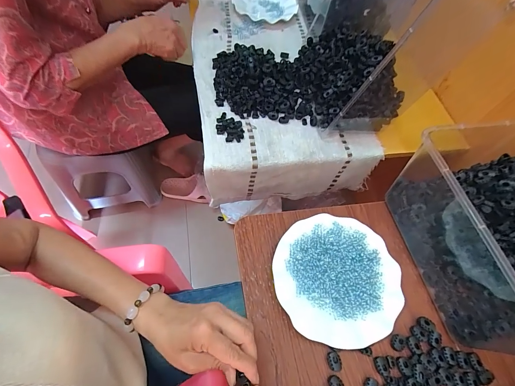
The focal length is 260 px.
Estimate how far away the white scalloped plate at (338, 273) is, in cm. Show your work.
Edge pixels: (338, 217), (338, 349)
Actual size: about 19.7 cm
Apparent size = 349 - 217 = 132 px
Depth = focal length * actual size / apparent size = 260 * 19.7 / 132 = 38.8 cm
